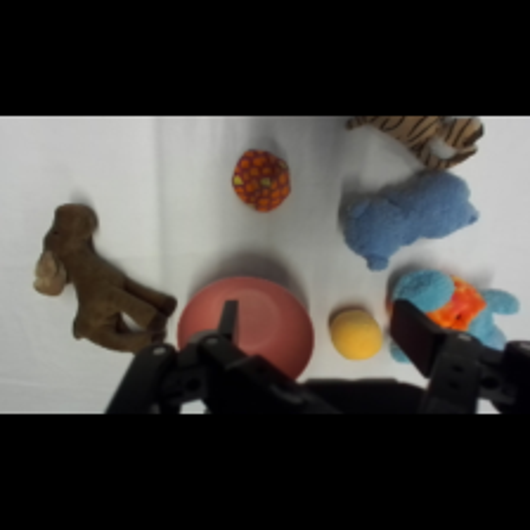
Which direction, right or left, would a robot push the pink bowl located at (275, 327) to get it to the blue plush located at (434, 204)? Right
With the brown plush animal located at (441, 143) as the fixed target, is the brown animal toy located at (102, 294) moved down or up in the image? Up
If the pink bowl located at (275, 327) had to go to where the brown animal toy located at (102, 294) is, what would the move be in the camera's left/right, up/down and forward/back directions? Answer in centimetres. Left 21.8 cm, up 5.5 cm and back 6.5 cm
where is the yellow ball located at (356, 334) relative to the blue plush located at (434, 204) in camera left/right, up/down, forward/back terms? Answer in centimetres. Left 7.1 cm, down 15.8 cm and forward 5.3 cm
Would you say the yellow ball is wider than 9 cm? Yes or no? No
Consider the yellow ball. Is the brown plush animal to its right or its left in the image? Right
